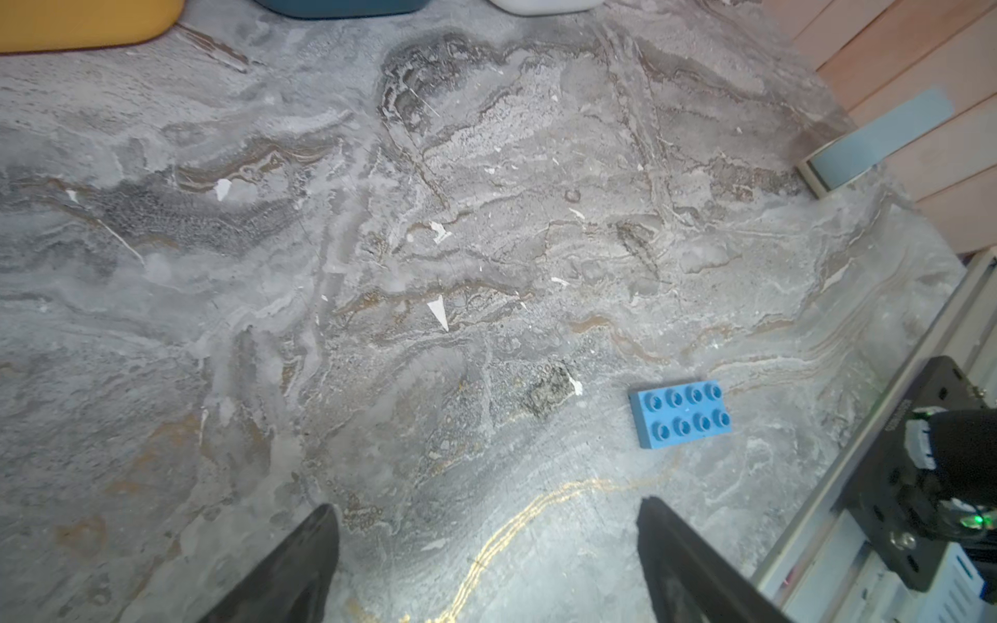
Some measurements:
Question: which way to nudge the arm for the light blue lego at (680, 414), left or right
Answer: right

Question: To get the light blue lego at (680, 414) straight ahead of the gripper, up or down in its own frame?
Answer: down

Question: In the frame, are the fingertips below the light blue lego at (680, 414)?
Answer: yes

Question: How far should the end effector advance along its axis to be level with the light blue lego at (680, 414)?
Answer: 10.5 centimeters

